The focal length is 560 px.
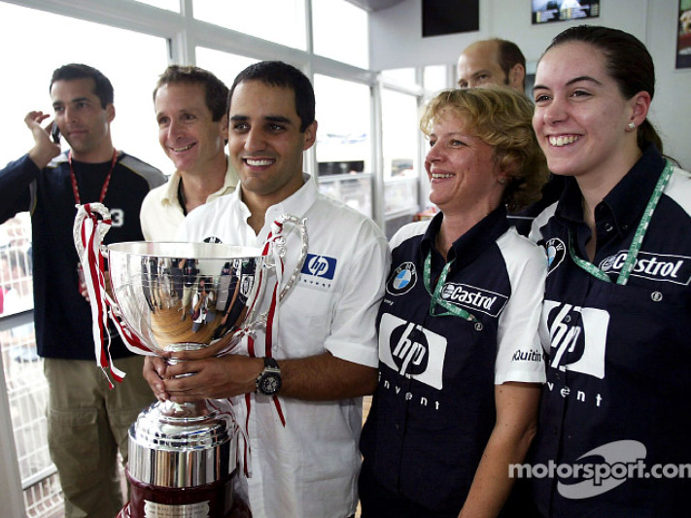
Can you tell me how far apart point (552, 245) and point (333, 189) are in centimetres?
411

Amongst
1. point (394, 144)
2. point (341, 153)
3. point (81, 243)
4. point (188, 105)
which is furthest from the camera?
point (394, 144)

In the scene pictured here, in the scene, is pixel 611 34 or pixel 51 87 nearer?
pixel 611 34

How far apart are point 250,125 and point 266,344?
1.75 ft

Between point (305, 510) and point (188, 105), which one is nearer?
point (305, 510)

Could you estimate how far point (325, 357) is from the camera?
1.31 m

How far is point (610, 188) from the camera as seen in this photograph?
3.91ft

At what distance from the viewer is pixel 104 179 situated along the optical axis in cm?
213

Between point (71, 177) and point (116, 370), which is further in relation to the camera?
point (71, 177)

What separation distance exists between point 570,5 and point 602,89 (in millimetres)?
3524

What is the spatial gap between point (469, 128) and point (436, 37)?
157 inches

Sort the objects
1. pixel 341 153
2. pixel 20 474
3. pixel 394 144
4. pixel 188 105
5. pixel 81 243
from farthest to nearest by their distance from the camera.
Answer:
pixel 394 144, pixel 341 153, pixel 20 474, pixel 188 105, pixel 81 243

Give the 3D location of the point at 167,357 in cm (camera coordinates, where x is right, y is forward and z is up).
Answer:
(-34, 105, -19)

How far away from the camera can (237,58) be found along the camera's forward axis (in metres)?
3.81

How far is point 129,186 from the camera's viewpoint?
214 centimetres

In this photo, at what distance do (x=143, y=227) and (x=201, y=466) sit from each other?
130 cm

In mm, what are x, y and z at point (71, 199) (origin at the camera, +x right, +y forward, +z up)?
(-1021, 2062, 221)

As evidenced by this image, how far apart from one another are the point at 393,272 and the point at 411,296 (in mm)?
119

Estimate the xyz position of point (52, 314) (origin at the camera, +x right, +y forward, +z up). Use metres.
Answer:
(-1.09, 2.07, -0.21)

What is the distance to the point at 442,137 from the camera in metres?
1.33

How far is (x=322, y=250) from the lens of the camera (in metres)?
1.37

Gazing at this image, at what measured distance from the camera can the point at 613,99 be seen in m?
1.16

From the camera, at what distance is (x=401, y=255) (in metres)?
1.43
